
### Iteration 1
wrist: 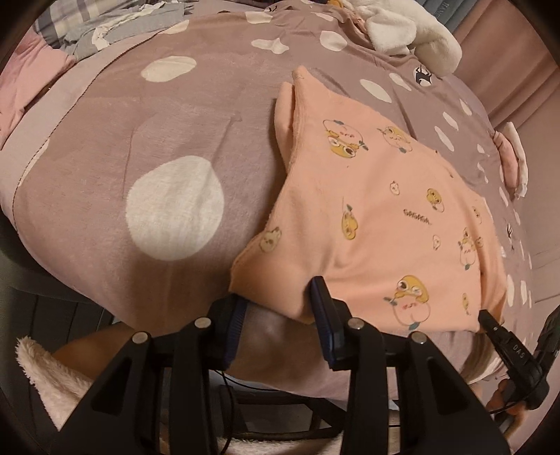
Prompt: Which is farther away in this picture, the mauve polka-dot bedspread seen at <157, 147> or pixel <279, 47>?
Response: Pixel <279, 47> is farther.

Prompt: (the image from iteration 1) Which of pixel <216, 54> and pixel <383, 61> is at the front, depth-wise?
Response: Pixel <216, 54>, by the look of it.

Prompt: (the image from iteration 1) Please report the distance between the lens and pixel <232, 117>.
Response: It's roughly 154 mm from the lens.


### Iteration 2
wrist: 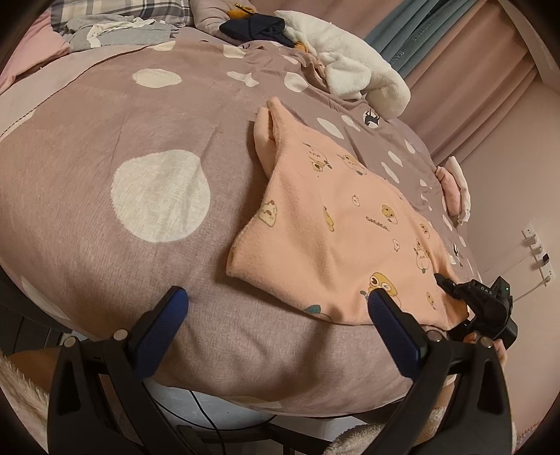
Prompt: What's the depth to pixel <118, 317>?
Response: Around 72 mm.


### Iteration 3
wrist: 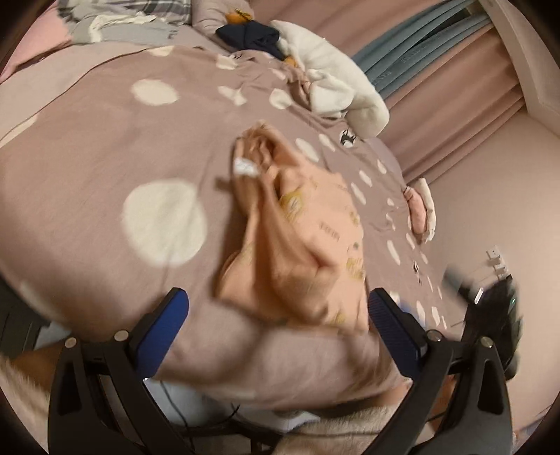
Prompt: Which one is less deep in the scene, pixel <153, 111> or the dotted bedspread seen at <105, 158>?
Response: The dotted bedspread seen at <105, 158>.

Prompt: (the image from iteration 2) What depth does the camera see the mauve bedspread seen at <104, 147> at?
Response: The depth is 97 mm.

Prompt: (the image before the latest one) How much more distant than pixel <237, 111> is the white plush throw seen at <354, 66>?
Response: That's about 303 mm.

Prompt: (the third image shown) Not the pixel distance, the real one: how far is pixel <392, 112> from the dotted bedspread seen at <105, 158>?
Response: Around 1649 mm, point to point.

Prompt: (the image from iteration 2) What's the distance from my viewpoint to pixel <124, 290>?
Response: 77 mm from the camera.

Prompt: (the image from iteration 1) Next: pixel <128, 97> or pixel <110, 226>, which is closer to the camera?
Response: It looks like pixel <110, 226> is nearer.

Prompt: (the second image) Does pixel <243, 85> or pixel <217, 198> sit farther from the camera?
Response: Pixel <243, 85> is further.

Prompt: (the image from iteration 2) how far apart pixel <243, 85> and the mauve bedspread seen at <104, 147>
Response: Just about 244 mm.

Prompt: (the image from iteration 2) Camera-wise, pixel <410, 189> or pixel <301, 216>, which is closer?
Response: Pixel <301, 216> is in front.

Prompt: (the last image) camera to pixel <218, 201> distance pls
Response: Roughly 175 mm from the viewpoint.

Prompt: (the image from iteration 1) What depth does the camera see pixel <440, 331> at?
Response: The camera is 134 mm from pixel <440, 331>.

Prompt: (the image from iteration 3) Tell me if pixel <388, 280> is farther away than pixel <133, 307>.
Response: yes

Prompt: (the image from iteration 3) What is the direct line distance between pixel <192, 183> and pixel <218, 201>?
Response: Around 28 mm, point to point.

